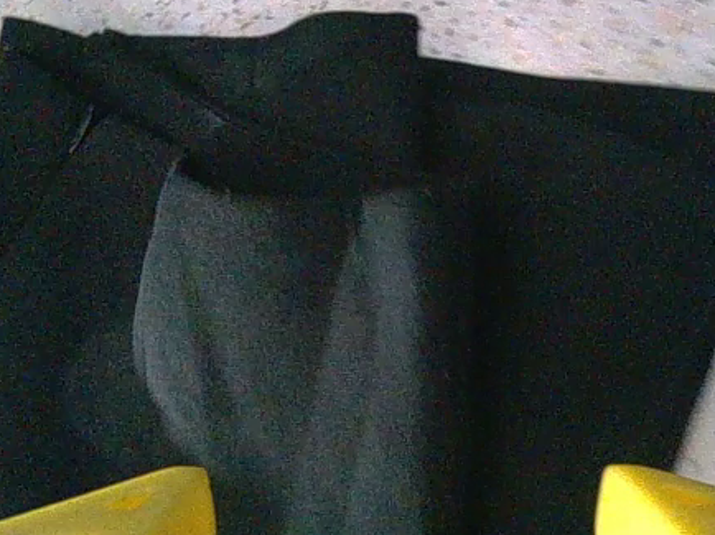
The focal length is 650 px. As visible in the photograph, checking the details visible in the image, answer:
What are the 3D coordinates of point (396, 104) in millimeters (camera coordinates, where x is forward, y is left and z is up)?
(162, -10, 41)

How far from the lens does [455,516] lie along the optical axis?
13.5cm

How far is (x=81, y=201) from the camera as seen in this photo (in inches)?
8.12

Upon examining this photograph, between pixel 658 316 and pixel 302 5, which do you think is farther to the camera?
pixel 302 5

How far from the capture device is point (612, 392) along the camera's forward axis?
0.14 metres

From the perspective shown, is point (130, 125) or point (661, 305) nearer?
point (661, 305)

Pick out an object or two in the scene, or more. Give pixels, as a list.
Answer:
- skirt (358, 287)

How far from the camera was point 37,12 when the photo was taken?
25.9 cm

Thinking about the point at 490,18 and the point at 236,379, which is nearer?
the point at 236,379

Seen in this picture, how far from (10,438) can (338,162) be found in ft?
0.41

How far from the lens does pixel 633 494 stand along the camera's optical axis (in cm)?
7.8

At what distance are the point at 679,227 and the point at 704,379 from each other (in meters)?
0.04

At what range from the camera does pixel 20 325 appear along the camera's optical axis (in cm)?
20.1

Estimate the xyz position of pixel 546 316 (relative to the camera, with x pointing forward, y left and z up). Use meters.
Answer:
(0.144, -0.043, -0.011)

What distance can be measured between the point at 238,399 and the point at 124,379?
4.8 cm

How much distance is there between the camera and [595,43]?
16.3cm

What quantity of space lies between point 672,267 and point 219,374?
0.353ft

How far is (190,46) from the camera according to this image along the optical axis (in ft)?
0.68
